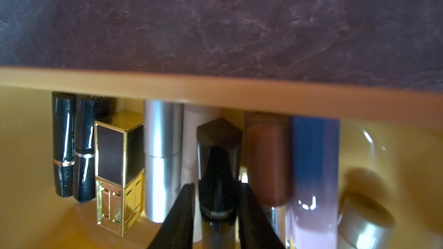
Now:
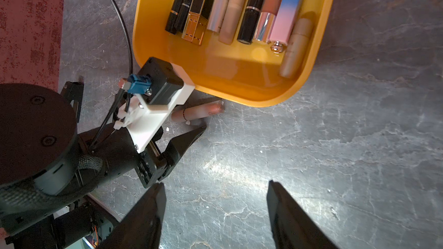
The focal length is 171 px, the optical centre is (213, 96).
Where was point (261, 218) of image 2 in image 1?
out of view
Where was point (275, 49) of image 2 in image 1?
out of view
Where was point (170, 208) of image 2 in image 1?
out of view
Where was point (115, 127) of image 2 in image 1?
out of view
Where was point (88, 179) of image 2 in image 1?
moved
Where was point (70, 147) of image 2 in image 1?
moved
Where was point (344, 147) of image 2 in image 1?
out of view
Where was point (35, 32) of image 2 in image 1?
out of view
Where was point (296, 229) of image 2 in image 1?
on the gripper
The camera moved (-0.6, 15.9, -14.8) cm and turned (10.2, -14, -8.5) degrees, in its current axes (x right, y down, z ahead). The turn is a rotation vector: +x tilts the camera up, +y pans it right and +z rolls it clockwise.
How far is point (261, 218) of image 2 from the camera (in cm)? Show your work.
In image 1: out of view, so can't triangulate
Estimated depth ≈ 23.2 cm
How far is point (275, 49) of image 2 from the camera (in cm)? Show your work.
In image 1: out of view, so can't triangulate
Estimated depth ≈ 20.8 cm
